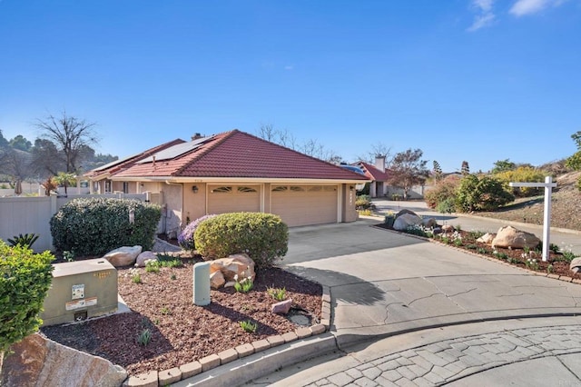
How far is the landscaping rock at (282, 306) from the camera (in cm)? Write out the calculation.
Endpoints: (270, 309), (291, 304)
Real span: about 32.6 cm
Span in pixels = sqrt((291 - 270)^2 + (309 - 304)^2) = 22 px
Focal length: about 310 px
Depth = focal length * real span / span in pixels = 310 * 32.6 / 22 = 459.4 cm
